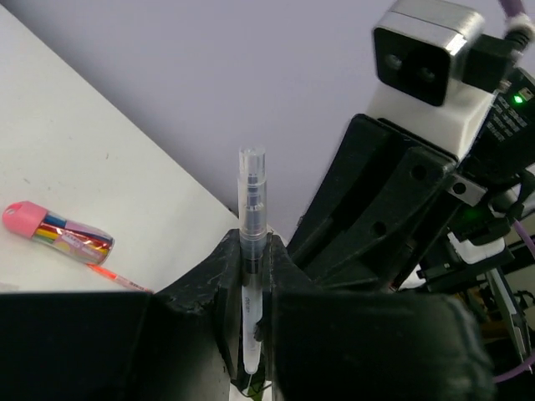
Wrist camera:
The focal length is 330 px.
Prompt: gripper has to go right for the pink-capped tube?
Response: No

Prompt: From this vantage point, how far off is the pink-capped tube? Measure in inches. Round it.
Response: 17

